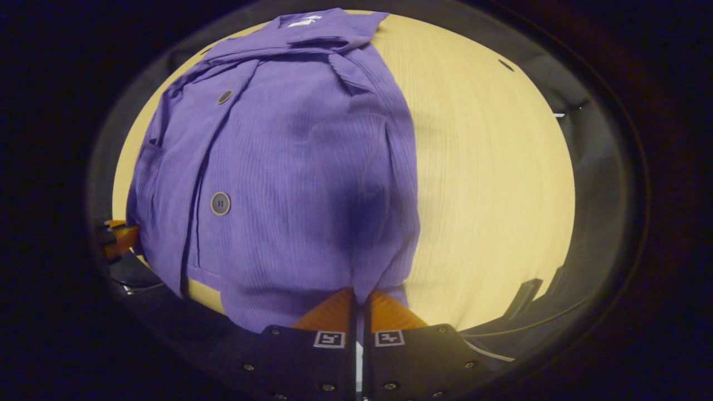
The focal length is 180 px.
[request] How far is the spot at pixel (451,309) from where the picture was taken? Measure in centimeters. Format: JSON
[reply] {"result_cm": 13.4}
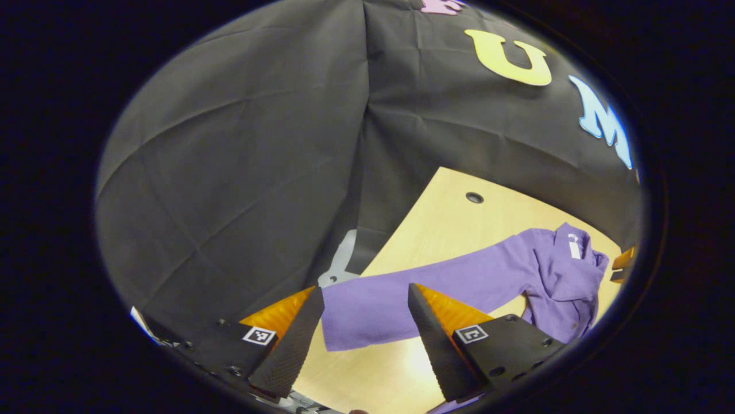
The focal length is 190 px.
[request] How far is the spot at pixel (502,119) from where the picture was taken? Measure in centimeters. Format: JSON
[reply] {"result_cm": 47.2}
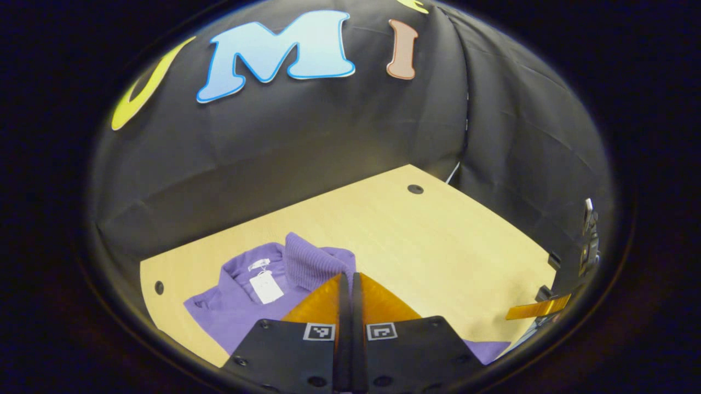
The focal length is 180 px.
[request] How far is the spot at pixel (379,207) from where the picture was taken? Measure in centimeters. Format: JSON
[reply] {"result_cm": 43.4}
